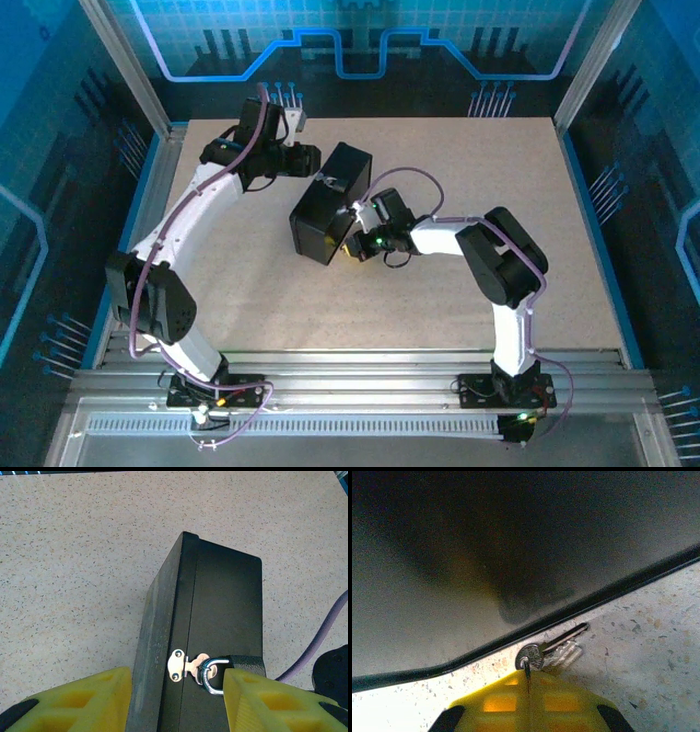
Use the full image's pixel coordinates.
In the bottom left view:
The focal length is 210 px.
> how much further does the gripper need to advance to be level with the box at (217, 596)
9.8 cm
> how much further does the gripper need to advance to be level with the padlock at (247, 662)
5.6 cm
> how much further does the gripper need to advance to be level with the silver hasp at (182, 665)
5.0 cm
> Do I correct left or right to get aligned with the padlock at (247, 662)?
right
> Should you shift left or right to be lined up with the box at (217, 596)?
right
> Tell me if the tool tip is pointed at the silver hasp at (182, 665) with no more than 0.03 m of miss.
no
